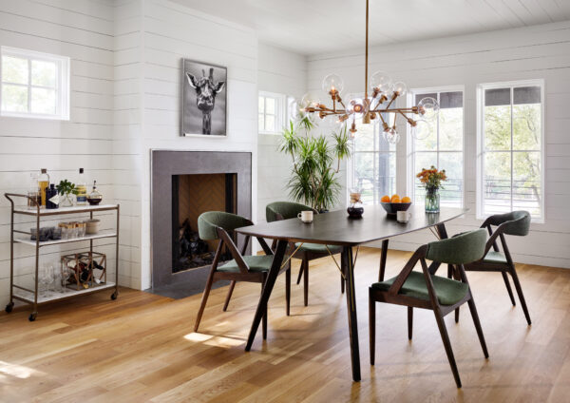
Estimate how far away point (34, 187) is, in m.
4.082
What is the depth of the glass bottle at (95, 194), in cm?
438.3
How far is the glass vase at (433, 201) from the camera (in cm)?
440.6
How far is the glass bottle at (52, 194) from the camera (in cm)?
406.2
